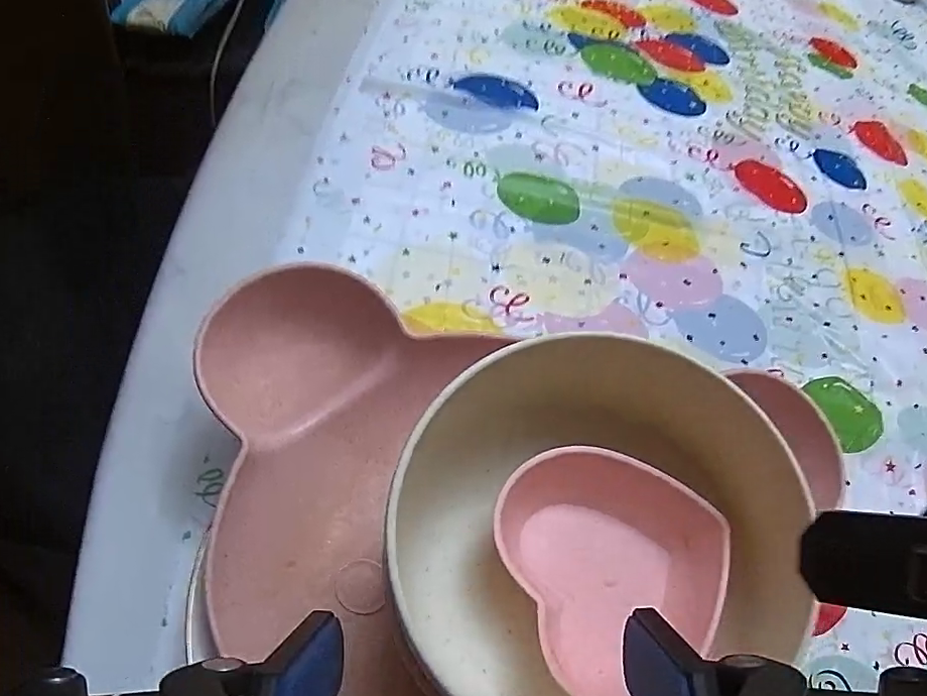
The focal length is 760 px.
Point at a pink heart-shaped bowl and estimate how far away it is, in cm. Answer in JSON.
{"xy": [615, 572], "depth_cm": 21.9}
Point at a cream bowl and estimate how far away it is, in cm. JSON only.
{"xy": [453, 532], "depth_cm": 20.1}
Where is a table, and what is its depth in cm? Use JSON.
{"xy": [252, 158], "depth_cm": 37.3}
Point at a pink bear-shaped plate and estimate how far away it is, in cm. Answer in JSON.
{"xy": [302, 501], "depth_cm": 25.4}
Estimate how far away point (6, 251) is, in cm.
68.9
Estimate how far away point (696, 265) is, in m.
0.39
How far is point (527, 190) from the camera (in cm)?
39.0
